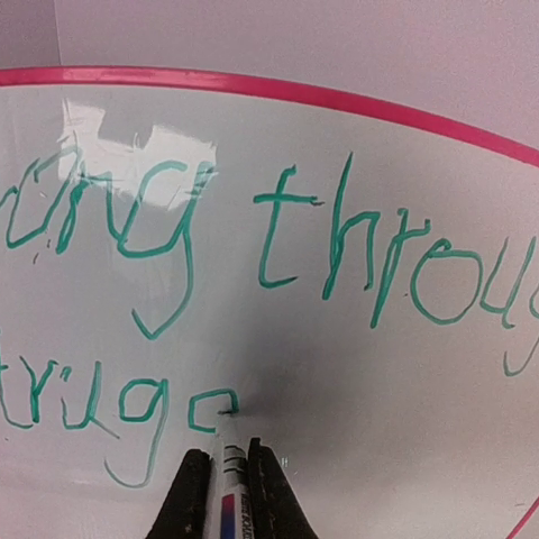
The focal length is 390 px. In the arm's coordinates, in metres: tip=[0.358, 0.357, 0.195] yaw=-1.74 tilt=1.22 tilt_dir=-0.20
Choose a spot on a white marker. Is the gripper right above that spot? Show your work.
White marker: pixel (233, 465)
Where the gripper would land: (235, 463)
Gap right in the image ≈ -0.001 m
Gap up in the image ≈ -0.003 m
Image right, in the arm's axes = (cos(yaw), sin(yaw)) = (cos(-1.74), sin(-1.74)) = (-0.168, -0.986)
Image up, in the arm's axes = (-sin(yaw), cos(yaw)) = (0.986, -0.168)
Move = gap right · image right + gap up · image up = -0.001 · (-0.168, -0.986) + (-0.003) · (0.986, -0.168) = (-0.003, 0.001) m
New position = tip + move = (0.358, 0.357) + (-0.003, 0.001) = (0.355, 0.358) m
Distance to move = √((-0.003)² + 0.001²) = 0.003 m
Lined up (within 0.02 m)? 0.003 < 0.02, so yes
